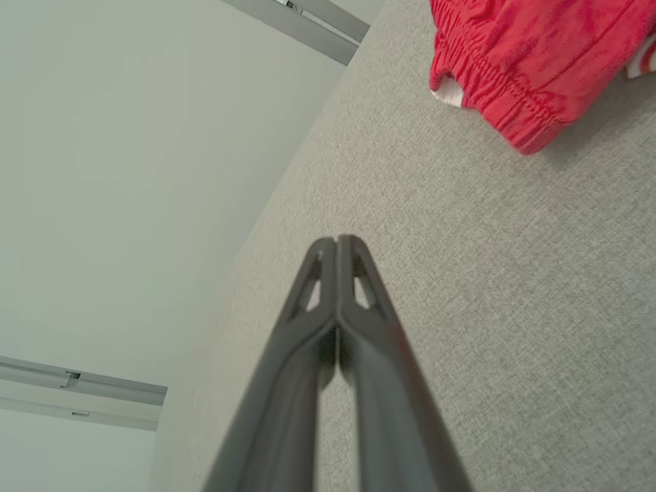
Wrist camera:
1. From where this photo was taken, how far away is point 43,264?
around 92.1 cm
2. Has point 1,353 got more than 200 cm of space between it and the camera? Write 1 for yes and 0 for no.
0
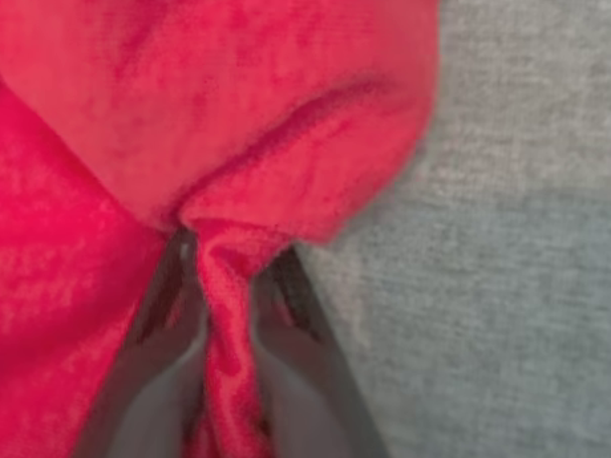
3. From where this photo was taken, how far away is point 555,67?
around 9.0 cm
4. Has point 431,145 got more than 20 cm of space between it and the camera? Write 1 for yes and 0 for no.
0
